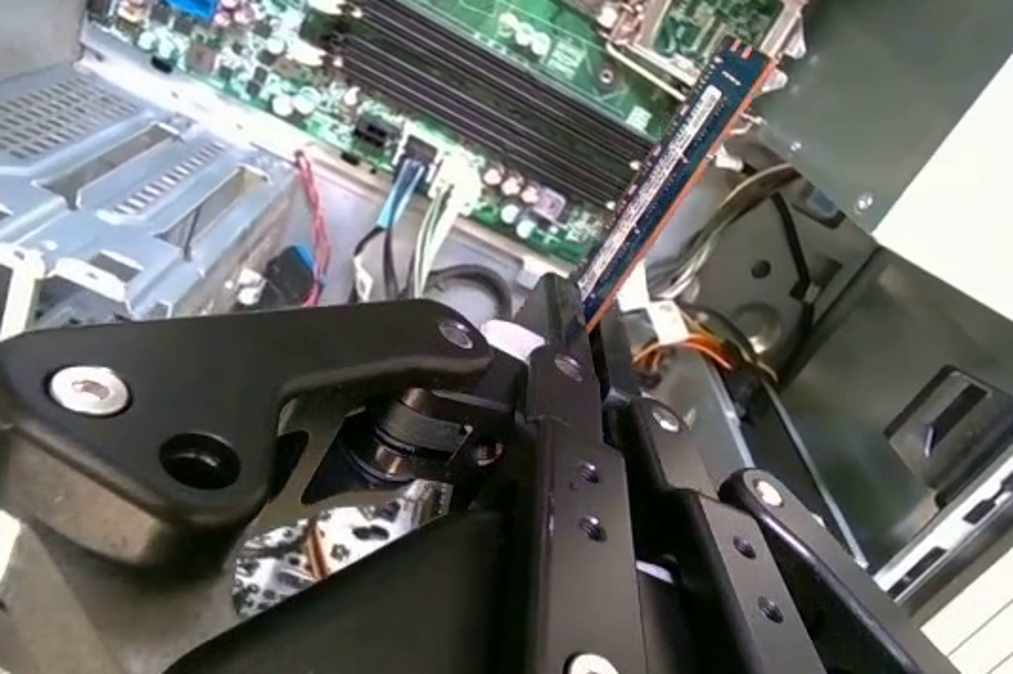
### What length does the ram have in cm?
5.4 centimetres.

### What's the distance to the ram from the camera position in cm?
13.3 centimetres.

